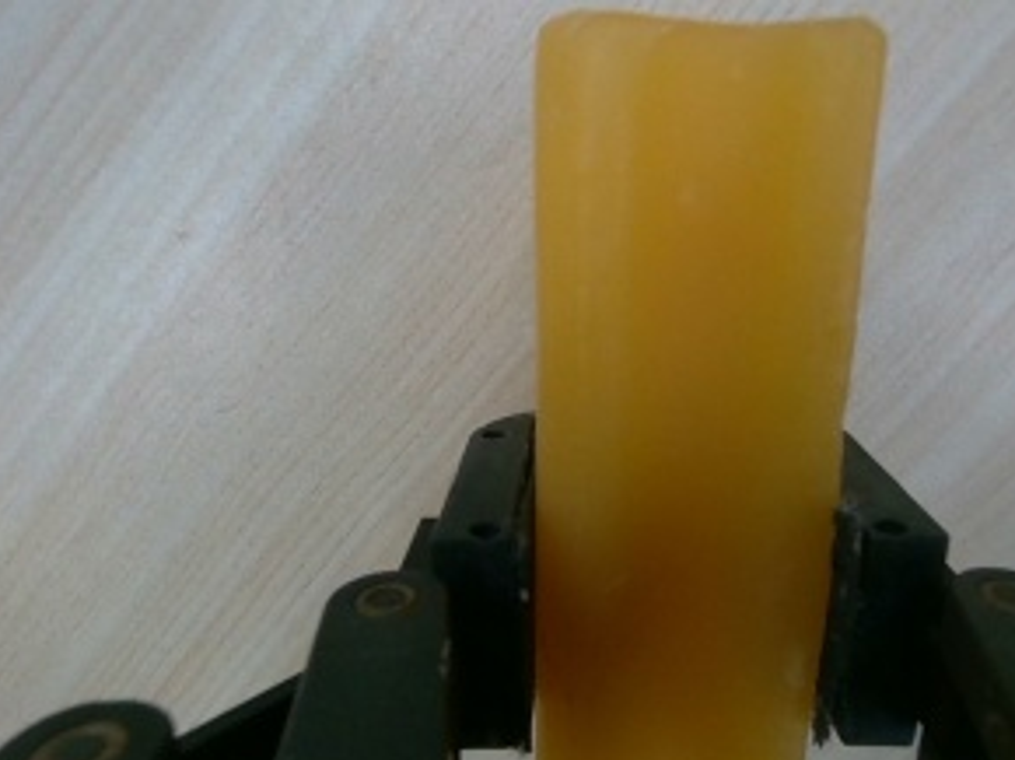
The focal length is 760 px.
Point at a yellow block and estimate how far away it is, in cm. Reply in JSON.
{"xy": [701, 117], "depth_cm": 6.5}
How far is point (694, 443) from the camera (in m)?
0.072
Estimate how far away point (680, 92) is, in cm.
6.4
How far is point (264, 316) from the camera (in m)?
0.134
